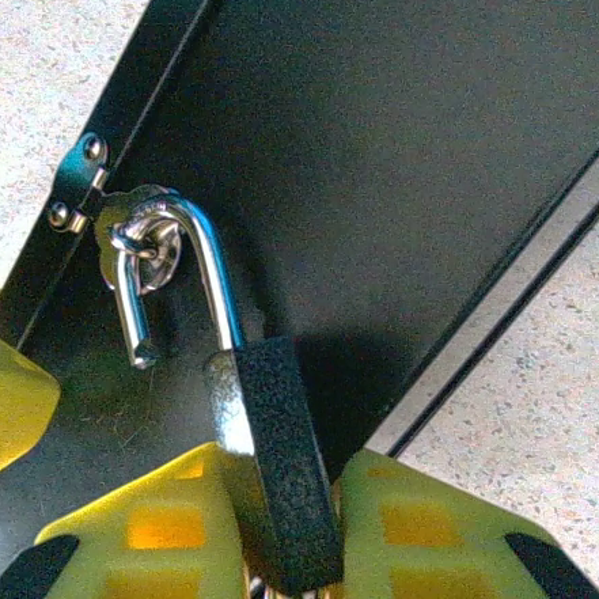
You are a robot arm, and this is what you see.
Input: For pointing straight at the padlock @ column 266, row 409, is the needed shift up or down in the camera frame?
Output: up
Input: What distance is the padlock @ column 266, row 409 from the camera at? In cm, please. Leave out the unit.
Output: 7.0
Input: Work out how far left or right the padlock @ column 266, row 409 is from the claw. In cm, please.
Output: left 0.3
